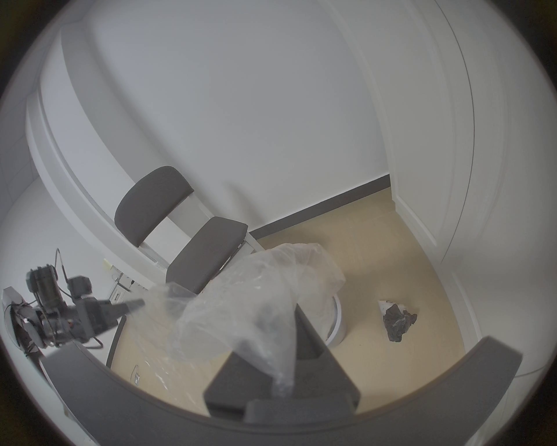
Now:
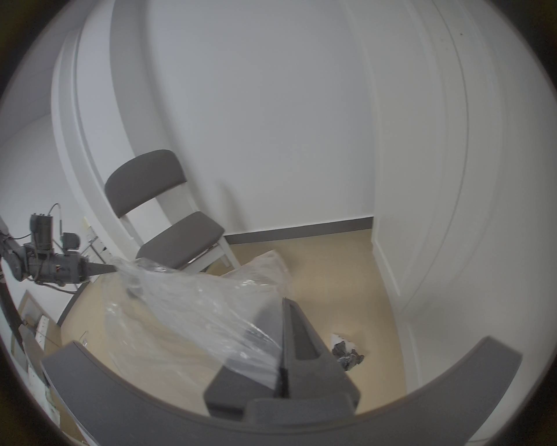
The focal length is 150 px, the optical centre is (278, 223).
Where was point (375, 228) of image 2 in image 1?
[394, 185]
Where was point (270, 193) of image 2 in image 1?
[279, 178]
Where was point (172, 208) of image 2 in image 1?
[187, 222]
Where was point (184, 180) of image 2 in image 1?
[191, 190]
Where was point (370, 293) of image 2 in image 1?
[406, 252]
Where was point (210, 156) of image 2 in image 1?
[209, 160]
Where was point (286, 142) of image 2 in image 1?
[281, 123]
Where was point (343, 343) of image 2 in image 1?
[395, 306]
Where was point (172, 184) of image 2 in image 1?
[180, 198]
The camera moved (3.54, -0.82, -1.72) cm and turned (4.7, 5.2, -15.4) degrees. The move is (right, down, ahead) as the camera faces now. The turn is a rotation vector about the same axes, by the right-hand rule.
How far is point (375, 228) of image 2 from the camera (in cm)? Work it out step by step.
Same point in image 1: (394, 185)
Lens distortion: too large to triangulate
Depth ≈ 61.4 cm
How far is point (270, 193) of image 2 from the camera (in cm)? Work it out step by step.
Same point in image 1: (279, 178)
Lens distortion: small
Without the rotation = (279, 178) rotated by (-4.7, -5.2, 15.4) degrees = (276, 191)
Disparity in x = 276 − 270 = 6 px, too small to triangulate
Depth ≈ 86.9 cm
